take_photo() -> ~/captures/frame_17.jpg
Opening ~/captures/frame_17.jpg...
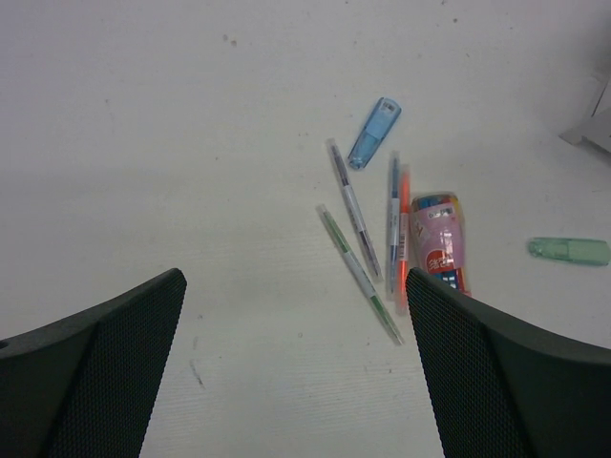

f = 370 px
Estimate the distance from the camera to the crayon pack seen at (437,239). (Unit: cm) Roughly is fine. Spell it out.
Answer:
thirty-four centimetres
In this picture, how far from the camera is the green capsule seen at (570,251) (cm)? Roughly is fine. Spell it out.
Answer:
thirty-eight centimetres
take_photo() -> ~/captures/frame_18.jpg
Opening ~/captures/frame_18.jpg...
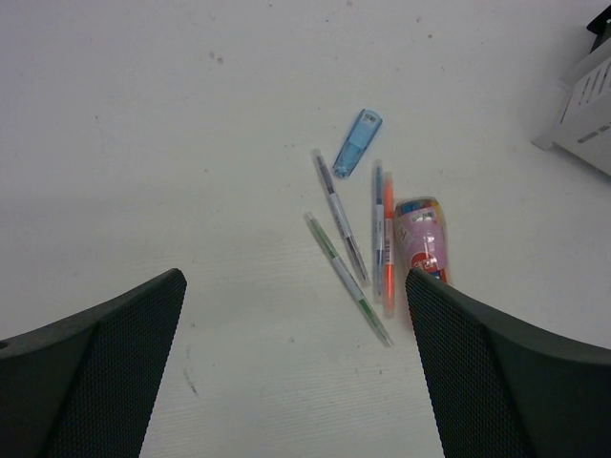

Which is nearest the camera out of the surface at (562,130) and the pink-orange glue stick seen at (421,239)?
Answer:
the pink-orange glue stick seen at (421,239)
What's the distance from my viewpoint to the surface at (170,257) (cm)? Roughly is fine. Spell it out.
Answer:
thirty-five centimetres
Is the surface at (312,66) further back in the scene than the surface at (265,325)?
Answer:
yes
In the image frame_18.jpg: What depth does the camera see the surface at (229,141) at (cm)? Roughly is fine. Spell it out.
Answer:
thirty-nine centimetres
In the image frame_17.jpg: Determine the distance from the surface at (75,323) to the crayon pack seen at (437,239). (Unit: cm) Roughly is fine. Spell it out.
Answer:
thirty centimetres
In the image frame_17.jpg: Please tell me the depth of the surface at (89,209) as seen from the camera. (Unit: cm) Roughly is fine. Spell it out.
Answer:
thirty-five centimetres
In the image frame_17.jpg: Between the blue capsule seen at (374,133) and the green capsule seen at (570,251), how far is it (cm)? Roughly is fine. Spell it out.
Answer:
twenty-four centimetres
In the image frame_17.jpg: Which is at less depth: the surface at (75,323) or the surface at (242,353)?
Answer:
the surface at (75,323)
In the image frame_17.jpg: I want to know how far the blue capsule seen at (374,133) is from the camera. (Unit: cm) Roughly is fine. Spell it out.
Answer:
thirty-eight centimetres
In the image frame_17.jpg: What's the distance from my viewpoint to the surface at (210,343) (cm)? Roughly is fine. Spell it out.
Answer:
thirty-three centimetres
